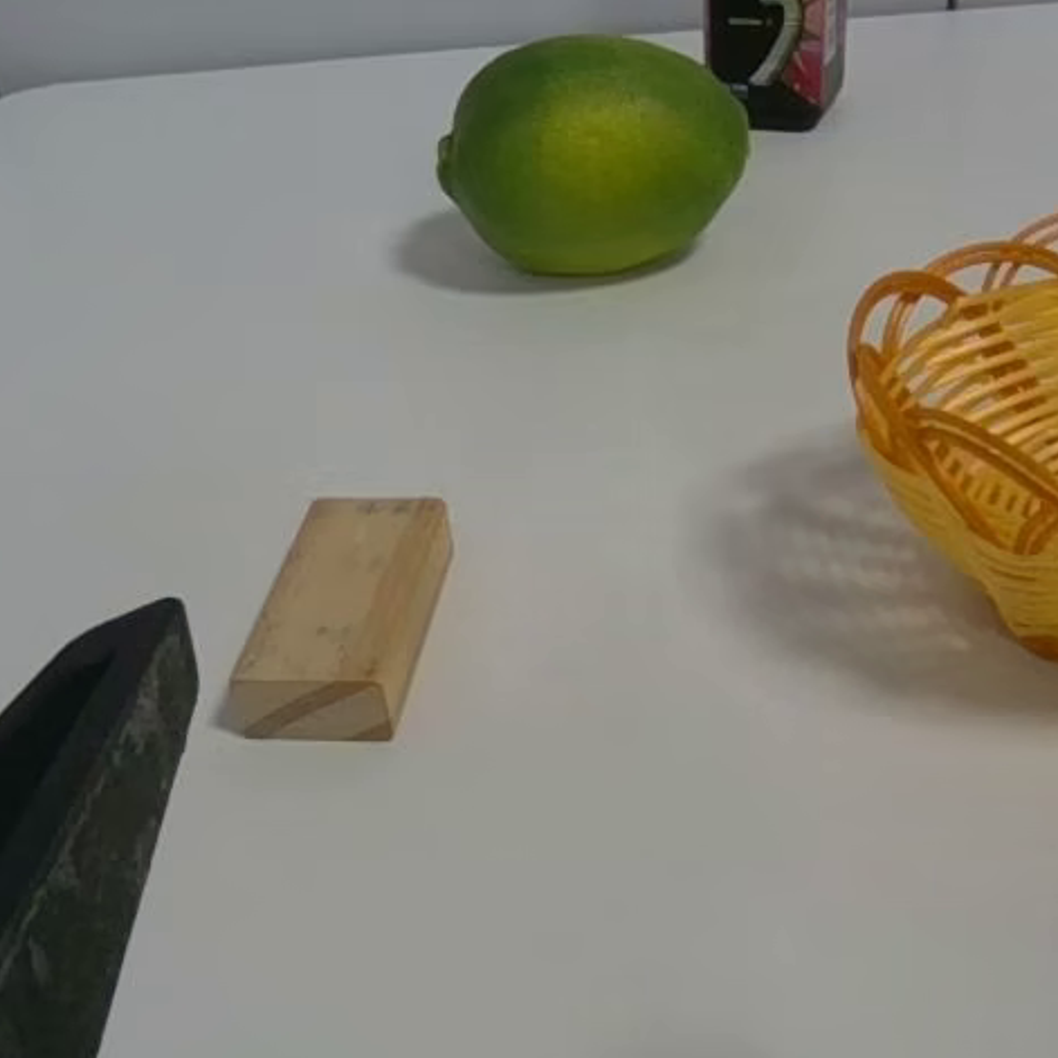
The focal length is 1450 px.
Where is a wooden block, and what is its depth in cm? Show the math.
Pixel: (360, 580)
Edge pixels: (270, 594), (424, 644)
Size in pixels = √((424 − 270)² + (644 − 594)²) = 162 px
Actual size ≈ 3.2 cm
Distance = focal length × actual size ÷ size in pixels = 1450 × 3.2 ÷ 162 = 28.6 cm
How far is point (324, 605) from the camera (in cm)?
28.4
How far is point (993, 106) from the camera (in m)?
0.506
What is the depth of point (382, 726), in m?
0.275
